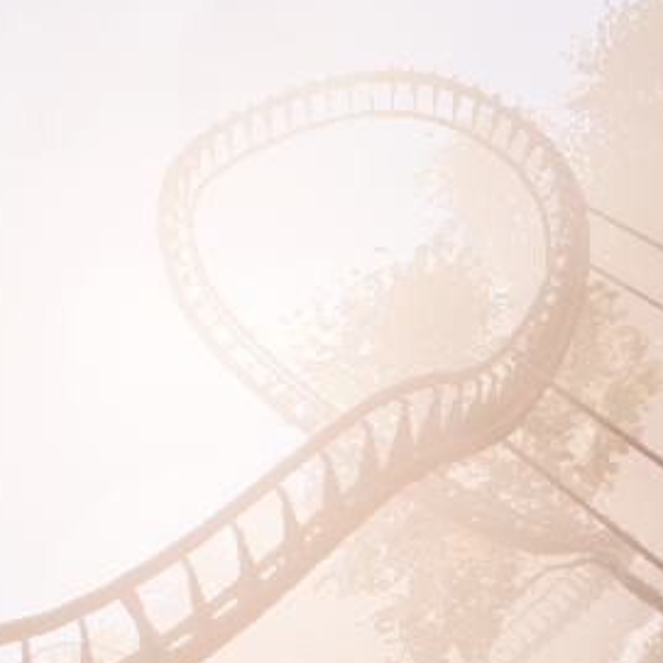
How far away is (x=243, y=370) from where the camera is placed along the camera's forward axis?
2547cm

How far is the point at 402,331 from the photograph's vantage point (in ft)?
103

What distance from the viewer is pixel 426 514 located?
27.0 meters

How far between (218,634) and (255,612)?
61 cm

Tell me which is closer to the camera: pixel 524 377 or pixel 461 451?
pixel 461 451

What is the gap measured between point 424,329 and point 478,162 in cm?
5145

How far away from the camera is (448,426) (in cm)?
1640

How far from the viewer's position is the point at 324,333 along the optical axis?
38.6 metres

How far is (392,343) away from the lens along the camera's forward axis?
31.5m

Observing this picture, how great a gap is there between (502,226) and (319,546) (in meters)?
66.1

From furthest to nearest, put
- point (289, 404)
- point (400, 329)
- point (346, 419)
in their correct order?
point (400, 329) > point (289, 404) > point (346, 419)

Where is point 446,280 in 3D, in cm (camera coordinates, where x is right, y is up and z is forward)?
(517, 251, 3595)

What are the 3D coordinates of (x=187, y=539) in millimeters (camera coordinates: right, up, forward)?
(-2124, -2899, 12183)

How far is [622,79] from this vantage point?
239 feet

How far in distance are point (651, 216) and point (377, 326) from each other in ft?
146

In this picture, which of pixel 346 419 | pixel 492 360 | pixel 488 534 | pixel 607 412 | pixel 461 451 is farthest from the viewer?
pixel 607 412

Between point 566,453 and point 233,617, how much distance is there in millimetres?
18603

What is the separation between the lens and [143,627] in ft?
37.3

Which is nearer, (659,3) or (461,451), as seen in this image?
(461,451)

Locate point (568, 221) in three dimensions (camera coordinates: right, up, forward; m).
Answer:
(7.68, 3.69, 25.58)

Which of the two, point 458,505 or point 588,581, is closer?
point 458,505

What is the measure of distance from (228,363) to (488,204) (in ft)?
183

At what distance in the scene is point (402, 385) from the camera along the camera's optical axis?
15.0 m
